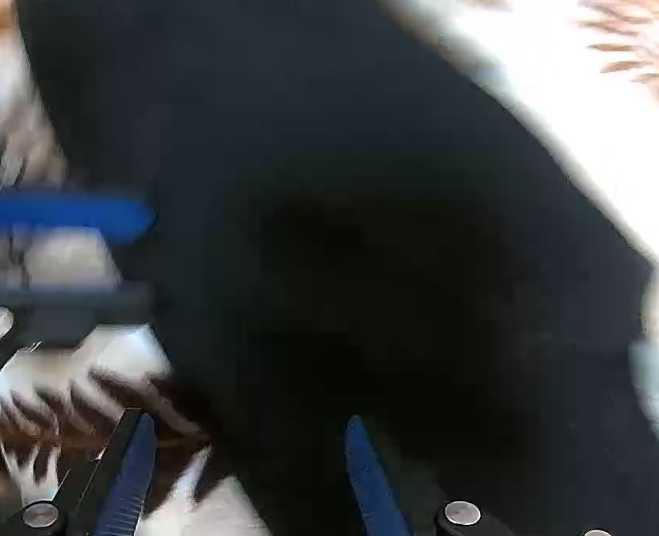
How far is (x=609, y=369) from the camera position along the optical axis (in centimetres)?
12.5

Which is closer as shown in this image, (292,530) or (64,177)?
(292,530)

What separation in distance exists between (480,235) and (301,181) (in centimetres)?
5.2

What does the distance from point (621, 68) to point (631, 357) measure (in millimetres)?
117

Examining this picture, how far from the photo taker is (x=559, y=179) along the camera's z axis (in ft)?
0.46

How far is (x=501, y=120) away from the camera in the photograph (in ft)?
0.47

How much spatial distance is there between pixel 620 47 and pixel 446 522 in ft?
0.65

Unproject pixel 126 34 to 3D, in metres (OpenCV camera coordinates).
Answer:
(-0.068, -0.084, 0.147)

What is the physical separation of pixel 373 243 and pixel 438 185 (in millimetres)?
27

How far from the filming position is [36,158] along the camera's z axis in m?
0.14

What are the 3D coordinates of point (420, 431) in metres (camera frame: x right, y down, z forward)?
(0.024, 0.041, 0.117)

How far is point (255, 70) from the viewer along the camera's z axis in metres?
0.14

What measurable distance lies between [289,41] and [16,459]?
0.514ft

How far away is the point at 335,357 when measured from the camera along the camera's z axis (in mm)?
122

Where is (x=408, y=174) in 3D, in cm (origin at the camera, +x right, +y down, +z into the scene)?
(2.3, -2.6, 13.6)

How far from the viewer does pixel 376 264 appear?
0.421 feet

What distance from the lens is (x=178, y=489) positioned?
111 millimetres

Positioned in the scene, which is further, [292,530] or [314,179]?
[314,179]

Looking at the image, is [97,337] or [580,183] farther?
[580,183]

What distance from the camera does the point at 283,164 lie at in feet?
0.44
